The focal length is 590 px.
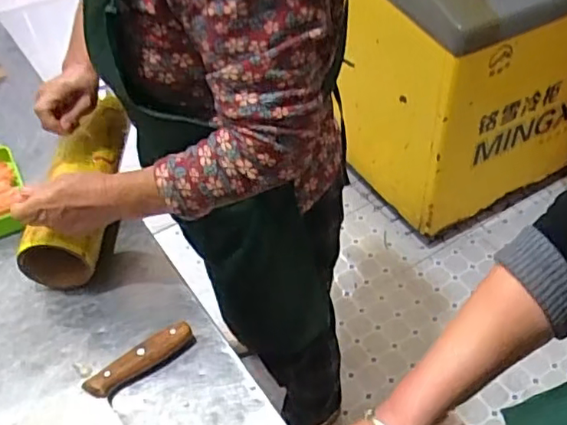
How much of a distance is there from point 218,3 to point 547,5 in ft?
3.57

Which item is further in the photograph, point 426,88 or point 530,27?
point 426,88

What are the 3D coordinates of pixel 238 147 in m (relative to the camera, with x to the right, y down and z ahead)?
(-0.046, -0.067, 0.618)

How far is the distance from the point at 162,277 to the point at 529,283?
0.49 metres

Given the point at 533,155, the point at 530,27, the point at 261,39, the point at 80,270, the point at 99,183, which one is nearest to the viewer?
the point at 261,39

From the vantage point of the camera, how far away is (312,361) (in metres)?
1.12

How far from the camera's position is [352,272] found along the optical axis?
1711 mm

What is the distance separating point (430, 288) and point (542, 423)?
4.484ft

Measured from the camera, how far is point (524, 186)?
1.79 m

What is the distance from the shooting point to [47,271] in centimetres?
75.8

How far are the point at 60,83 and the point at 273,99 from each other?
0.35m

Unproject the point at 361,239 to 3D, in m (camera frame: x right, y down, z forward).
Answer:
(0.238, 0.082, 1.782)

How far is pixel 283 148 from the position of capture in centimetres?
61.7

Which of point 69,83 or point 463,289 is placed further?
point 463,289

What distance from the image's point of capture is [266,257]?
0.90 m

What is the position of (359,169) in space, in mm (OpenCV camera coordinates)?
(233, -131, 1782)

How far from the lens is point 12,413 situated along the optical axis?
668 mm

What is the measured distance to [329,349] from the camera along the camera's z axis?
3.685 feet

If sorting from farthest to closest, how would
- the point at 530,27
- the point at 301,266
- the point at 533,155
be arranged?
the point at 533,155 > the point at 530,27 > the point at 301,266

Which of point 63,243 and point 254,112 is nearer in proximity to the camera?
point 254,112

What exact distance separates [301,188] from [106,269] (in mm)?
281

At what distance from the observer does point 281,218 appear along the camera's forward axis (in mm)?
853

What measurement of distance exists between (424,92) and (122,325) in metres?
1.11
